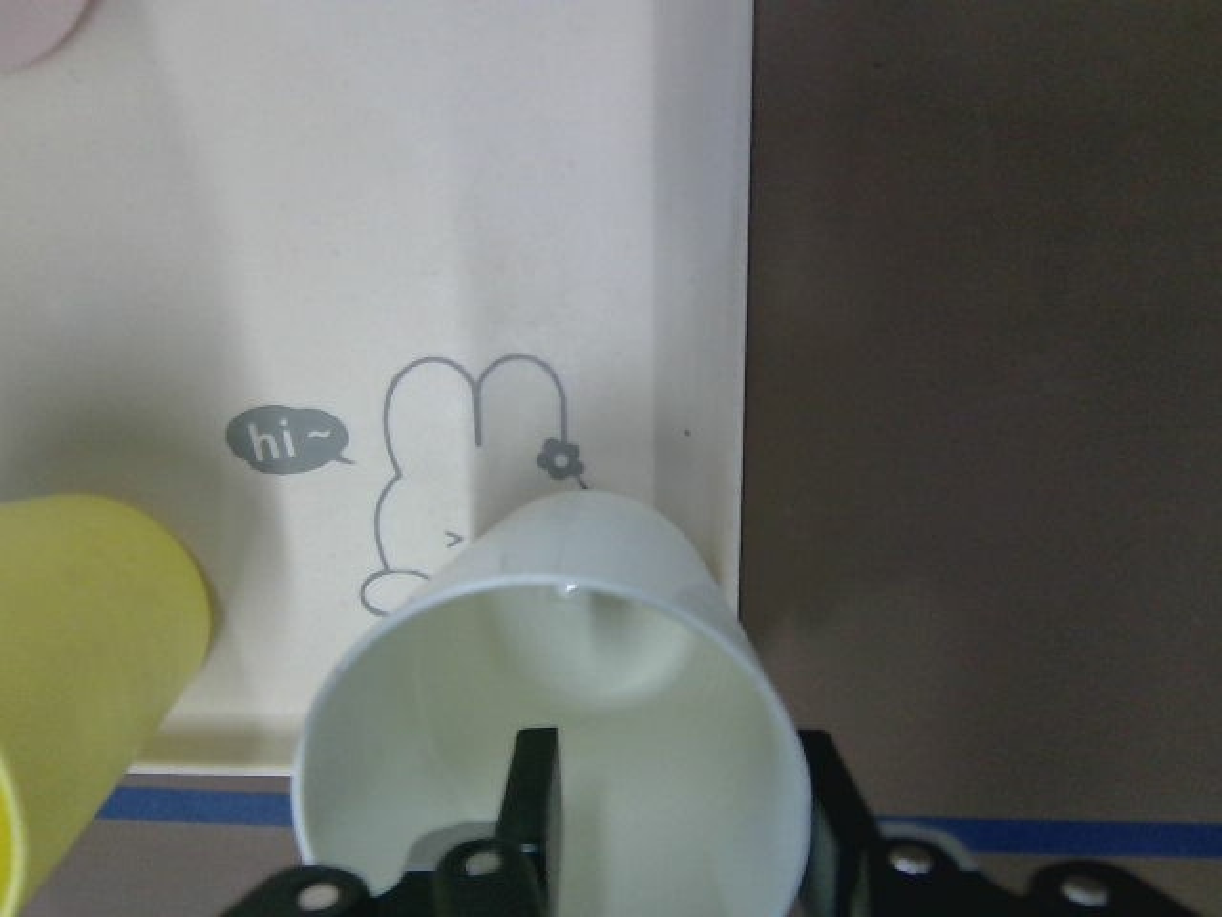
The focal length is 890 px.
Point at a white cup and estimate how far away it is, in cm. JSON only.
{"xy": [573, 633], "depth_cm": 21.5}
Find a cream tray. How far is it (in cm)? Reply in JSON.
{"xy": [191, 287], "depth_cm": 19.8}
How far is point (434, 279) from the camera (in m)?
0.20
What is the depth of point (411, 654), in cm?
17.5
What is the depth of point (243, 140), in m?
0.19
